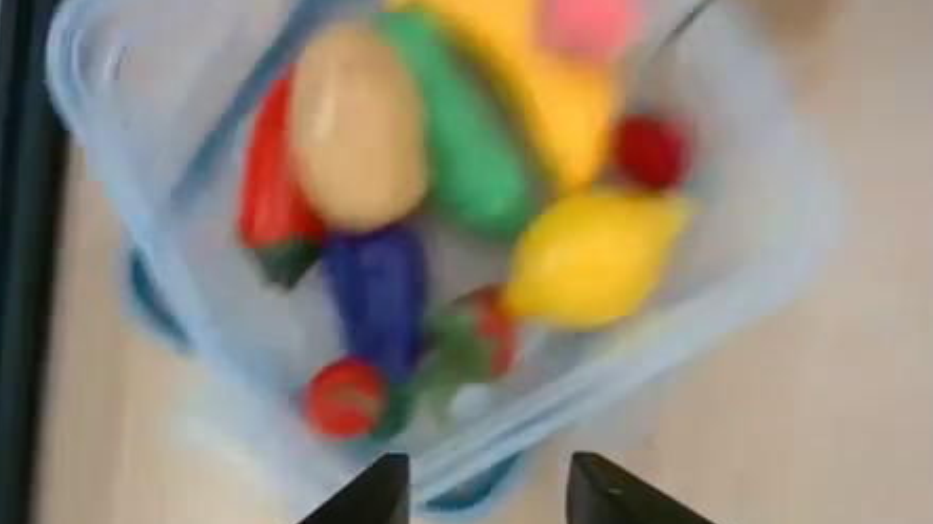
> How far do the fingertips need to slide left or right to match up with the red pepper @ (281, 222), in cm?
5.8 cm left
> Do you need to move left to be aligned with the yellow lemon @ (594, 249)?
no
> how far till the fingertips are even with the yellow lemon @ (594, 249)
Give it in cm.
10.1 cm
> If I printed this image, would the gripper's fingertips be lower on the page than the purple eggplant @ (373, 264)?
yes
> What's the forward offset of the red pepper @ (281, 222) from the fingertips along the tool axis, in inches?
4.7 in
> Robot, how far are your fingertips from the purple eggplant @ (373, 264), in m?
0.113 m
